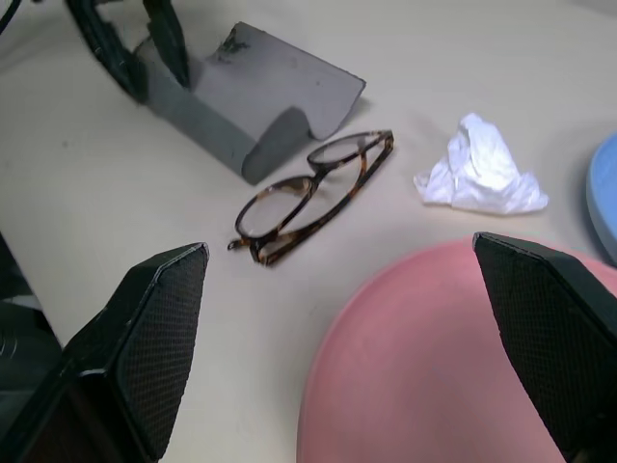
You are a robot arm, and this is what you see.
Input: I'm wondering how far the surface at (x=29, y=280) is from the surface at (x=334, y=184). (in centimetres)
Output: It's about 18.2 centimetres.
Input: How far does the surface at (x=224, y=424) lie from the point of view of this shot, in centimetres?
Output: Maybe 15.9 centimetres.
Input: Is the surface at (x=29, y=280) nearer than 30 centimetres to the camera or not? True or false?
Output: True
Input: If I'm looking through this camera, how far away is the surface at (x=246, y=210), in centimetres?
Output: It's roughly 23.3 centimetres from the lens.
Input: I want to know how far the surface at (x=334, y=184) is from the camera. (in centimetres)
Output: The camera is 24.8 centimetres from the surface at (x=334, y=184).
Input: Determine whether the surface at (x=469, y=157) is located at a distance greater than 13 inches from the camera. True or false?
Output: False
